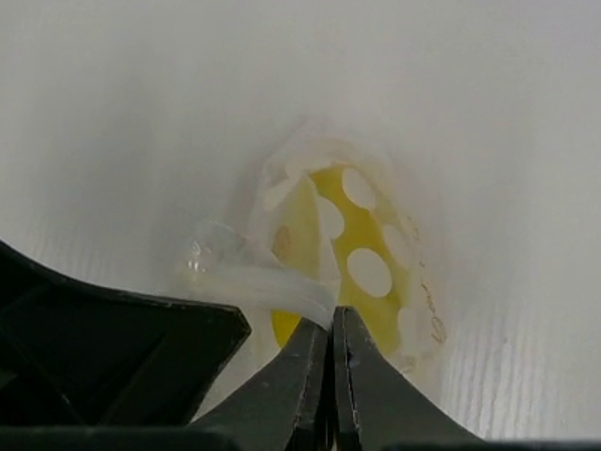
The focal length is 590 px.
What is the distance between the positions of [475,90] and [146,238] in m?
0.18

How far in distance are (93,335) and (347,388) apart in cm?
10.6

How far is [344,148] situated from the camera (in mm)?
292

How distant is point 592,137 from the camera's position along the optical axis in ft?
0.94

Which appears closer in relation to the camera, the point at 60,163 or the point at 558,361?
the point at 558,361

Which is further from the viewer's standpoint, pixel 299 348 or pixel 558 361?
pixel 558 361

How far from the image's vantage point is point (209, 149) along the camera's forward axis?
296mm

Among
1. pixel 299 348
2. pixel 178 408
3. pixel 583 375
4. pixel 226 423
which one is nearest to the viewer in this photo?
pixel 226 423

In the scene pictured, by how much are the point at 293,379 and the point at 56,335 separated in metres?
0.10

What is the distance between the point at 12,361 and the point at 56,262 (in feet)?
0.52

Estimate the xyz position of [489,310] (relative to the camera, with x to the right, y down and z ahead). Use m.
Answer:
(0.090, 0.041, 0.274)

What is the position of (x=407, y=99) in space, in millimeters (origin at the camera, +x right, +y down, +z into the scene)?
(55, -63, 296)

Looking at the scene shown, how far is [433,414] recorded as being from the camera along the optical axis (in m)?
0.08

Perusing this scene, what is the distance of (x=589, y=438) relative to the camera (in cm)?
26.1

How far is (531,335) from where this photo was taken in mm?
271

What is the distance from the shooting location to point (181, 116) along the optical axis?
300 millimetres

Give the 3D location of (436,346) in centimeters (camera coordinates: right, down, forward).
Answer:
(6.4, 5.7, 27.2)

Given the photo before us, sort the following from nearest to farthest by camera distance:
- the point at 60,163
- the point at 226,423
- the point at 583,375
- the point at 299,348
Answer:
1. the point at 226,423
2. the point at 299,348
3. the point at 583,375
4. the point at 60,163

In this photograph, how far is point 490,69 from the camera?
296mm

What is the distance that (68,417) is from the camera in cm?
14.7

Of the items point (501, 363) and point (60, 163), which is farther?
point (60, 163)

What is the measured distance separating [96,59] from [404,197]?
0.561 feet

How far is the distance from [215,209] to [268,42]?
0.09 m
